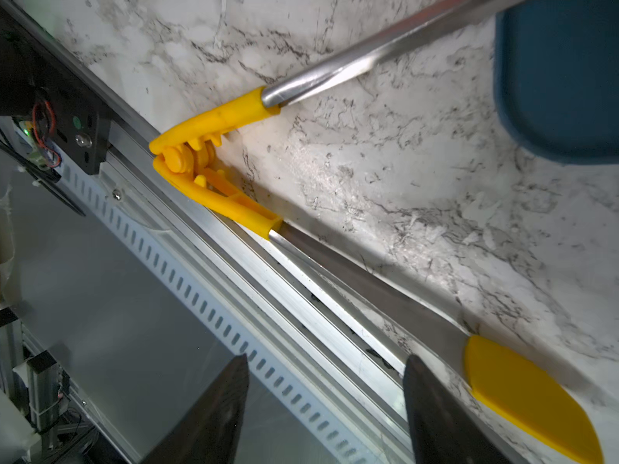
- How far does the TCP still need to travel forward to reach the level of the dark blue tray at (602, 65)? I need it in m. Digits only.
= 0.060
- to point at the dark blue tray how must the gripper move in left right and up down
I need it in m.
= right 0.112, up 0.095
